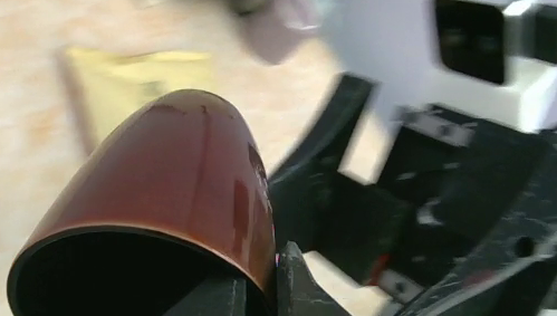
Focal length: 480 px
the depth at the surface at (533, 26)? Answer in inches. 8.2 in.
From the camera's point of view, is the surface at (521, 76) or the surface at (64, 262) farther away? The surface at (521, 76).
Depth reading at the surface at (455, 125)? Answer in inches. 9.1 in.
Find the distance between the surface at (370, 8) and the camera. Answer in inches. 34.8 in.
